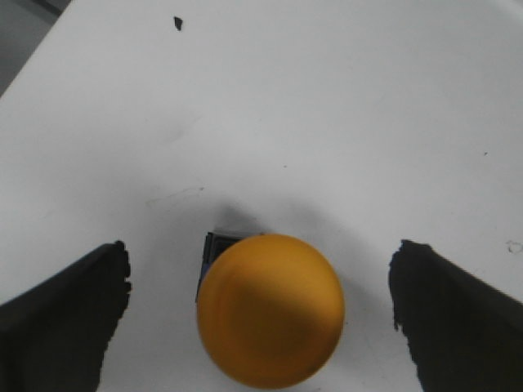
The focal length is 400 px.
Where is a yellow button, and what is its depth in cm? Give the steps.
Location: (271, 308)
Opposite edges: (198, 311), (343, 311)
Apparent span = 343 - 198 = 145 px
True span ≈ 3.8 cm
Distance from the camera = focal length * true span / apparent span = 400 * 3.8 / 145 = 10.5 cm
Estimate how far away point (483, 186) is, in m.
0.197
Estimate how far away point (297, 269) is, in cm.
10.5
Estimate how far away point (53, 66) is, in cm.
17.3
